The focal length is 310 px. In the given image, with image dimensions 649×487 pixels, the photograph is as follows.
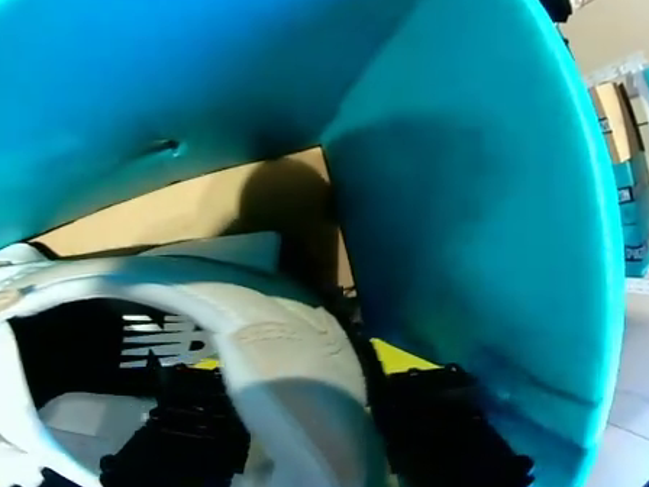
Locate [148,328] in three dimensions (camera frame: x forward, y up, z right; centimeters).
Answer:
(10.0, -3.3, -6.7)

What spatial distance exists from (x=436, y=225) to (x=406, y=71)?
0.04 metres

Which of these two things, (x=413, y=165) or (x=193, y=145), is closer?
(x=413, y=165)

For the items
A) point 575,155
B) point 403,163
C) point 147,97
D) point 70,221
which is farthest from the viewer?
point 70,221

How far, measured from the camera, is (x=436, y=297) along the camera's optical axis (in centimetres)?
8.8

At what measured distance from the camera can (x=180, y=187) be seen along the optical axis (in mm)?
143

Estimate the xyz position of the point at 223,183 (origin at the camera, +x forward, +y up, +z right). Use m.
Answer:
(0.148, 0.031, -0.052)

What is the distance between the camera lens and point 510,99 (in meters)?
0.04

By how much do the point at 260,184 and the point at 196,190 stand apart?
0.110 feet

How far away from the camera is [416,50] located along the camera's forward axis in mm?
56

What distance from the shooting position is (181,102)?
0.227ft

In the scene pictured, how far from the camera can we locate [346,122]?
0.11m

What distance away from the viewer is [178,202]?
14.3 cm

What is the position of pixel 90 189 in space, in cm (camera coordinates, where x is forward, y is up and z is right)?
(10.1, 2.2, -10.0)

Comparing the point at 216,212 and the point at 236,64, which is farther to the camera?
the point at 216,212

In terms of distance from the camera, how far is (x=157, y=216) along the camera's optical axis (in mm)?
141

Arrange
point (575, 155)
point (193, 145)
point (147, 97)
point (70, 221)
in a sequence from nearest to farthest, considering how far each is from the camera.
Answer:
point (575, 155) → point (147, 97) → point (193, 145) → point (70, 221)

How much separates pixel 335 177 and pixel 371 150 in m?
0.05

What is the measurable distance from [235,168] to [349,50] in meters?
0.10

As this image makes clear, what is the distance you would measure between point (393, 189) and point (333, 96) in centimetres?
3.8

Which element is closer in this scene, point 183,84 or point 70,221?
point 183,84

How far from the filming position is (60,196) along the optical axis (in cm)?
9.2

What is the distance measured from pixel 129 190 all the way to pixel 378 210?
11.5cm
